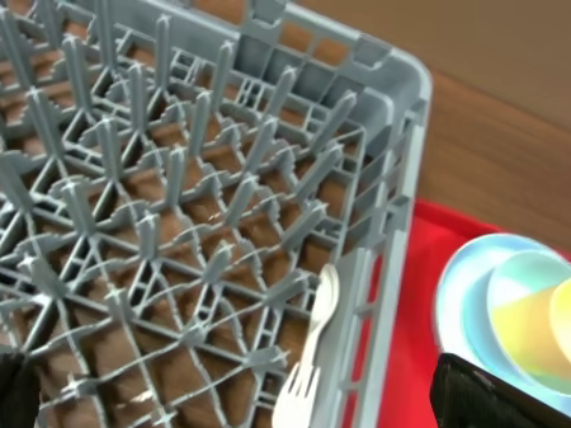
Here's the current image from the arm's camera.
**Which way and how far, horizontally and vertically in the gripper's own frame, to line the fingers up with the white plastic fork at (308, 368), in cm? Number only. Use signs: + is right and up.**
(5.3, -14.8)

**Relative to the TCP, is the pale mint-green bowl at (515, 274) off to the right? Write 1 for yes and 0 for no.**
1

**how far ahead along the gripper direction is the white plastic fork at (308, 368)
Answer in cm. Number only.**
15.1

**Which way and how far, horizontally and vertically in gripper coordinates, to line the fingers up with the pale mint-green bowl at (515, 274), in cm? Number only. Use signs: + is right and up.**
(25.0, -12.6)

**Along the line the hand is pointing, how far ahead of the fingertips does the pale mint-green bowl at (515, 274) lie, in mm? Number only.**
241

